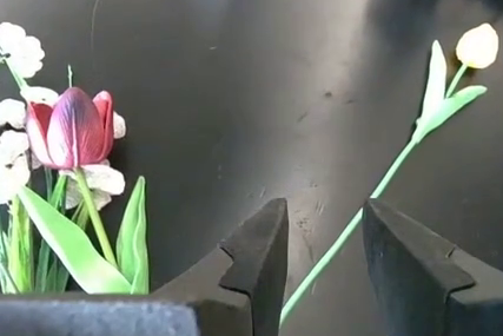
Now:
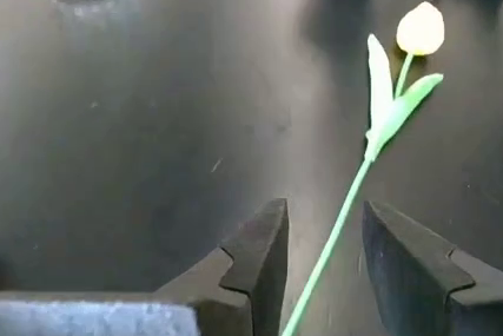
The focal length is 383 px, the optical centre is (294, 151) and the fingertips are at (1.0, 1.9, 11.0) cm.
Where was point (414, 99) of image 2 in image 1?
[458, 102]
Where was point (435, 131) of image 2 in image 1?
[469, 132]
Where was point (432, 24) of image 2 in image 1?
[489, 44]
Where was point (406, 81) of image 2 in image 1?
[457, 86]
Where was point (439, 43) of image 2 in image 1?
[491, 61]
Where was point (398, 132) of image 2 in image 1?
[439, 127]
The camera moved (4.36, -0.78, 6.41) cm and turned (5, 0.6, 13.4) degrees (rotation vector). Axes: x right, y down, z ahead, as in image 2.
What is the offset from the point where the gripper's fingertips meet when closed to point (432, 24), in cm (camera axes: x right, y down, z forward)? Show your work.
Same point in image 1: (489, 44)
Lens distortion: small
With the camera's turn undone = (489, 44) rotated by (-5, -0.6, -13.4) degrees = (454, 39)
Disparity in x = 454 - 432 = 22 px
Pixels from centre = 454 - 294 = 160 px
Depth = (focal length * move right - pixels from centre * move ahead) / disparity = (383 * 4.36 - 160 * 6.41) / 22 = (1669.88 - 1025.6) / 22 = 644.28 / 22 = 29.3 cm
Right of the camera ~ 10.7 cm
Down from the camera ~ -9.9 cm
Offset = (right, down, depth) - fingertips = (10.7, -9.9, 29.3) - (1.0, 1.9, 11.0) = (9.7, -11.8, 18.3) cm
Between the fingers? no
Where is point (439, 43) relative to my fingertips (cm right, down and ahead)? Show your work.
Same point in image 1: (491, 61)
Lens distortion: small
With the camera's turn undone = (491, 61) rotated by (-5, -0.6, -13.4) degrees = (460, 54)
Disparity in x = 460 - 439 = 21 px
Pixels from centre = 460 - 294 = 166 px
Depth = (focal length * move right - pixels from centre * move ahead) / disparity = (383 * 4.36 - 166 * 6.41) / 21 = (1669.88 - 1064.06) / 21 = 605.82 / 21 = 28.8 cm
Right of the camera ~ 11.0 cm
Down from the camera ~ -8.2 cm
Offset = (right, down, depth) - fingertips = (11.0, -8.2, 28.8) - (1.0, 1.9, 11.0) = (10.0, -10.1, 17.8) cm
Between the fingers? no
